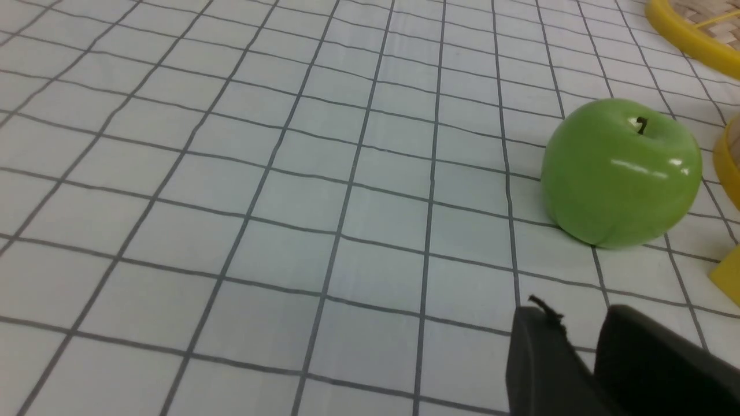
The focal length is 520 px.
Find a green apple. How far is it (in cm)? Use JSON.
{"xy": [622, 172], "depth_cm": 25.8}
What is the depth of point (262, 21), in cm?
40.9
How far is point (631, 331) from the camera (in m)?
0.102
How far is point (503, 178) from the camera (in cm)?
32.7
